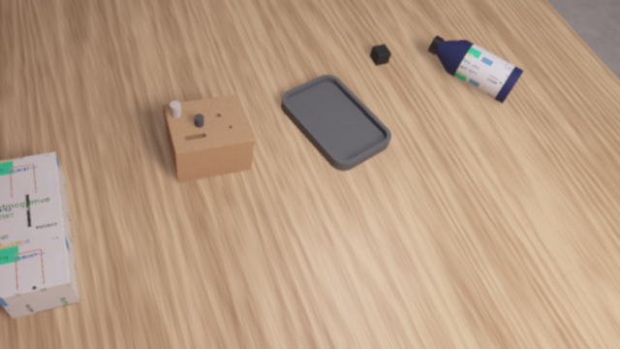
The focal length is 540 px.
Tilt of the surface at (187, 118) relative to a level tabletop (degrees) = 0
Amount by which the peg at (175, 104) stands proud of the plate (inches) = 0.7
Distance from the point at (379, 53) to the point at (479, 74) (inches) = 6.3
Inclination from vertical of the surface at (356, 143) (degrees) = 90
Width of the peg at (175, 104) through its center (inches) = 0.5
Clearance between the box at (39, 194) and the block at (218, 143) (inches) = 5.2
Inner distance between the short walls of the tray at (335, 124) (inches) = 5.5
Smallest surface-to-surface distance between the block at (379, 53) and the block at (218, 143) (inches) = 10.4
